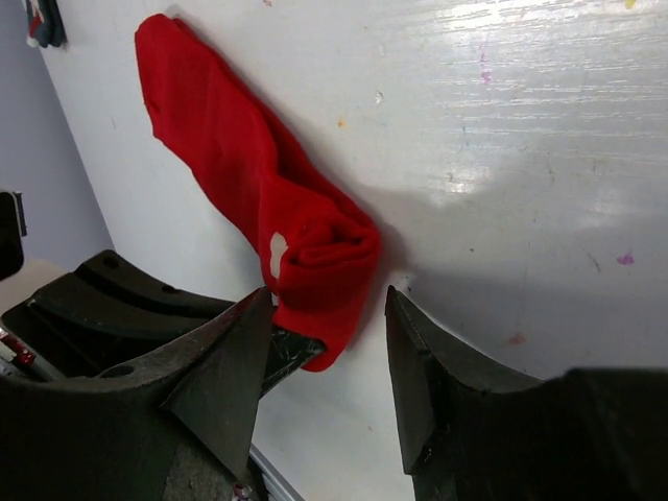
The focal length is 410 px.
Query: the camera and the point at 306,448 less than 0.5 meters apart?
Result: yes
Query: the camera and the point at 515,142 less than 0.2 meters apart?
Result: yes
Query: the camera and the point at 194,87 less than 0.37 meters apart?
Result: yes
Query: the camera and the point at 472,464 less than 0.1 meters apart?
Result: yes
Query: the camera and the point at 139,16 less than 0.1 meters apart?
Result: no
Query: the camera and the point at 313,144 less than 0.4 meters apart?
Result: yes
